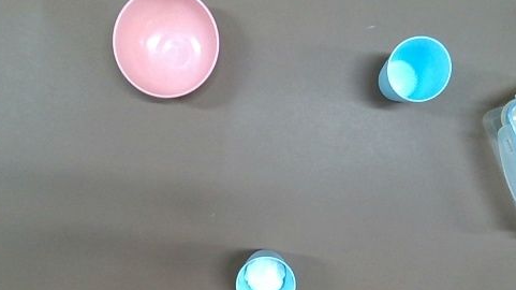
Input: Would the test x > width / 2 evaluate to true for the pink bowl at (165, 40)?
[a] yes
[b] no
Output: [b] no
Input: Sorting the image centre and the pink bowl at (165, 40) by x descending, which comes first, the object or the centre?
[a] the object
[b] the centre
Output: [b] the centre
Input: Rotating the image by a half turn, which half holds the blue cup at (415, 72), right or left?
[a] right
[b] left
Output: [b] left
